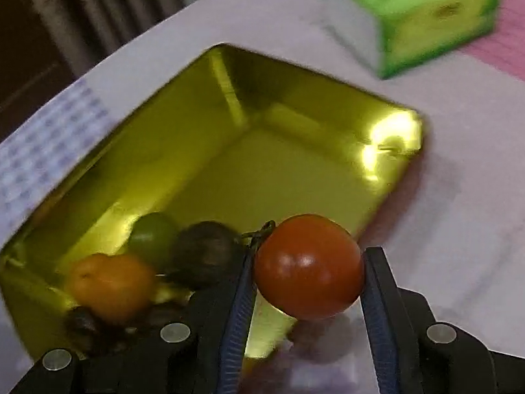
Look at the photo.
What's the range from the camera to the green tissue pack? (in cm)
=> 26.9
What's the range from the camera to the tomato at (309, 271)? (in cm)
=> 10.4
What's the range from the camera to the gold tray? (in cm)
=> 28.6
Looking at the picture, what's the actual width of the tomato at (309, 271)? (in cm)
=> 3.1
